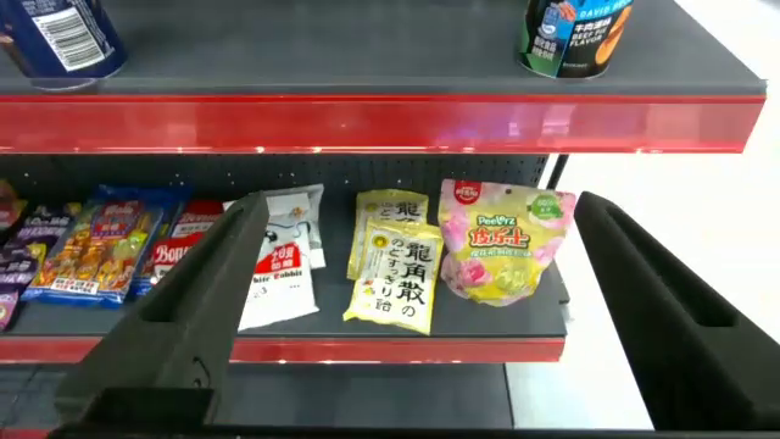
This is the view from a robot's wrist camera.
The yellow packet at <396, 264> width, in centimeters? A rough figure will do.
That'd be about 12cm.

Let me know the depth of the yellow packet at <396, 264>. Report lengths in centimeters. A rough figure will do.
I'd estimate 64cm.

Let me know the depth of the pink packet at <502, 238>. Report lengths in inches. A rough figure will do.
The camera is 21in from the pink packet at <502, 238>.

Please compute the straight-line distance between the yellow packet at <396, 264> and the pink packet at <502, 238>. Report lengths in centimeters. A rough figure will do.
I get 18cm.

